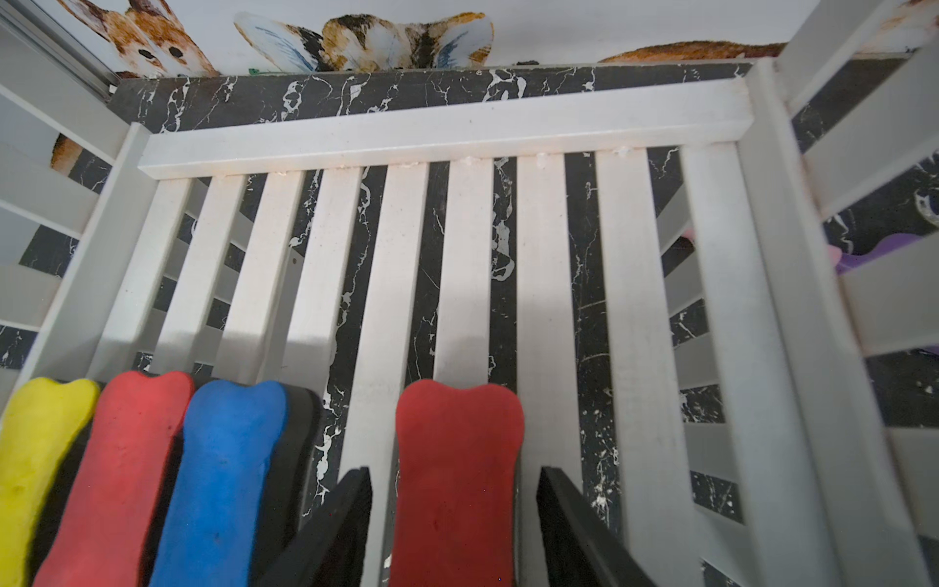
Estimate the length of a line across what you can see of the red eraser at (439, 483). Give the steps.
Real span ≈ 3.2 cm
Edges: (397, 482), (513, 487)
Span in the image = √((513 − 397)² + (487 − 482)²) = 116 px
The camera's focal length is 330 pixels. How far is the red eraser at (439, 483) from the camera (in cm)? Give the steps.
Depth = focal length × real span / span in the image = 330 × 3.2 / 116 = 9.1 cm
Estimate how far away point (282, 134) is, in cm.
16.0
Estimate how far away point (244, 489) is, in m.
0.10
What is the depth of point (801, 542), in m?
0.09
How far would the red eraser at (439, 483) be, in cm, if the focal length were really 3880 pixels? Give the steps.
Depth = focal length × real span / span in the image = 3880 × 3.2 / 116 = 107.0 cm
